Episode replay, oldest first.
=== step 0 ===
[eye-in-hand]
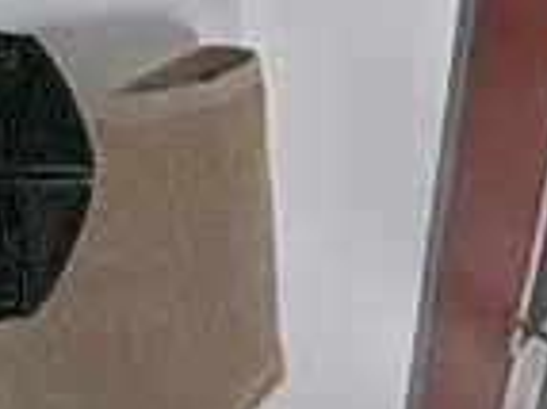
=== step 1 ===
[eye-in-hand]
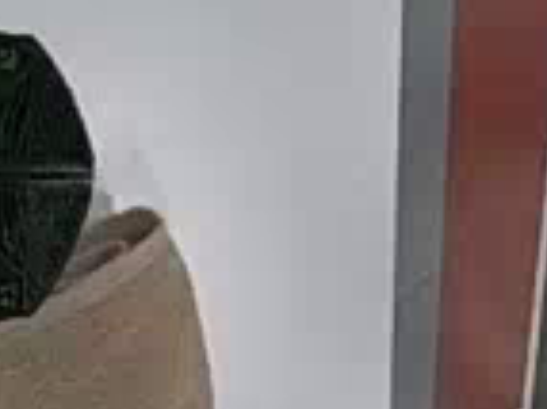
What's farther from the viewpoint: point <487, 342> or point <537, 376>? Point <537, 376>.
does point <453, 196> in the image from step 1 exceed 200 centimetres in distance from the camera Yes.
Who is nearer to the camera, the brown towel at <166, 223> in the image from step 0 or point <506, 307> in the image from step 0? The brown towel at <166, 223> in the image from step 0.
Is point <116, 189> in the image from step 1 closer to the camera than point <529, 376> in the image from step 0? Yes.
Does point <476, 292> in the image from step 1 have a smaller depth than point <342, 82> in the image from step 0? No.
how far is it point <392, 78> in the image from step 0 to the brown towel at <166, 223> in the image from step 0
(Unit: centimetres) 22.4 centimetres.
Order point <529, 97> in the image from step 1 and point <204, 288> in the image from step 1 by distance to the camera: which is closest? Point <204, 288> in the image from step 1.
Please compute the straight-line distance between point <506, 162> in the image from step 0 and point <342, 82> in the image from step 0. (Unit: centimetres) 258.5 centimetres.
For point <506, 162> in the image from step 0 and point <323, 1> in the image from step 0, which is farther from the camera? Point <506, 162> in the image from step 0.
